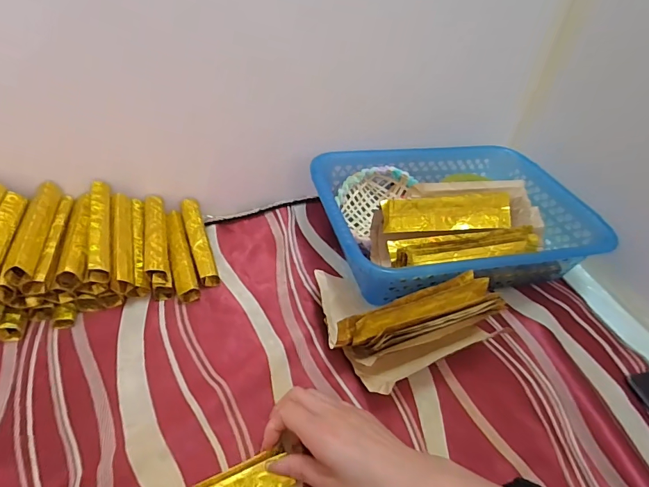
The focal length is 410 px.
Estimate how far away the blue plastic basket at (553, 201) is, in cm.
52.0
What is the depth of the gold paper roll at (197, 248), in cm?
50.0
